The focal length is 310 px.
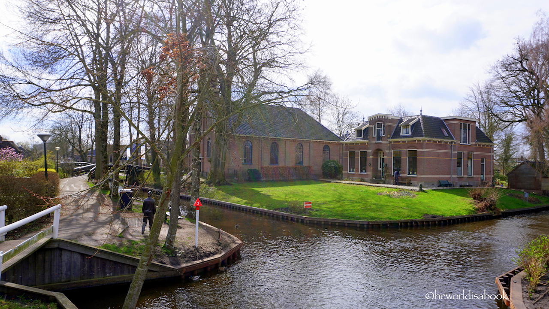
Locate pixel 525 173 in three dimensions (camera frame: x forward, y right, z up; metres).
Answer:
(28.92, 23.16, -1.76)

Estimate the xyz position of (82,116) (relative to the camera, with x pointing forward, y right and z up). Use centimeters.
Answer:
(2739, -1683, 332)

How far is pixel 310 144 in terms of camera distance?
117ft

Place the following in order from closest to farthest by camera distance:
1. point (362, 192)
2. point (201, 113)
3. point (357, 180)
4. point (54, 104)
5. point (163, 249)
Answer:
1. point (54, 104)
2. point (201, 113)
3. point (163, 249)
4. point (362, 192)
5. point (357, 180)

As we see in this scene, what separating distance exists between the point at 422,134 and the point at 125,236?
23502mm

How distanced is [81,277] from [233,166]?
2236cm

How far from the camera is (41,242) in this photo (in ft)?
23.6

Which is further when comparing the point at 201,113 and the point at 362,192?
the point at 362,192

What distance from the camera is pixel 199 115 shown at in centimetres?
814

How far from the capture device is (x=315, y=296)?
26.0 feet

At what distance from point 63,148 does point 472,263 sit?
51213mm

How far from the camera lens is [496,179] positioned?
3319 centimetres

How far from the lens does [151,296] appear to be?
756 centimetres

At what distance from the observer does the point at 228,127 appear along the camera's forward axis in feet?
70.3

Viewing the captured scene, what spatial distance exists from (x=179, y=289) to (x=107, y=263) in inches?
76.9

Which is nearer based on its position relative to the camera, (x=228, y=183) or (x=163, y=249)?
(x=163, y=249)

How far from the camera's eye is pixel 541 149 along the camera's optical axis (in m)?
27.4

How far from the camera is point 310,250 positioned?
11633 mm

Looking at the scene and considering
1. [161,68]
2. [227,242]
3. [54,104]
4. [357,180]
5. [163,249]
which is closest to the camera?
[54,104]

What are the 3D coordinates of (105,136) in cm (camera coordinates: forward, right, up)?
(1731, -936, 98)

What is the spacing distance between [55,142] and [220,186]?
31.7 m

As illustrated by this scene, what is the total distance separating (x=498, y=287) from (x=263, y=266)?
21.5 feet
